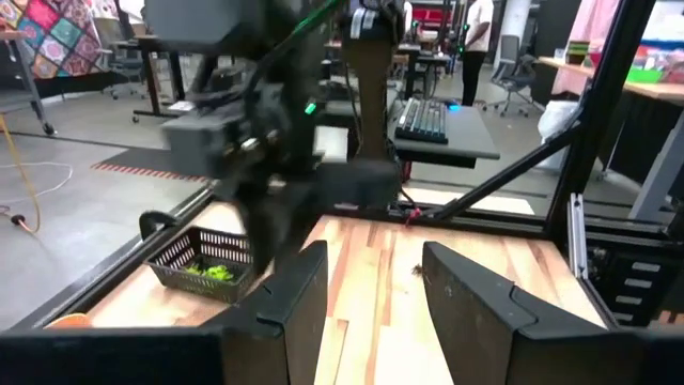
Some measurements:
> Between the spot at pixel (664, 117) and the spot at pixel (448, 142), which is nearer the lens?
spot at pixel (448, 142)
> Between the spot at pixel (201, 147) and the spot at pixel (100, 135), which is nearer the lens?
spot at pixel (201, 147)
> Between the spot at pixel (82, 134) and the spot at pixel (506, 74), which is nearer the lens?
spot at pixel (82, 134)
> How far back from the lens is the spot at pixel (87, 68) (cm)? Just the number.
514
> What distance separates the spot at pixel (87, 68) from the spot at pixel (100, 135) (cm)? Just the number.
220
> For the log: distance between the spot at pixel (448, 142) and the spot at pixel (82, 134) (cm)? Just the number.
425
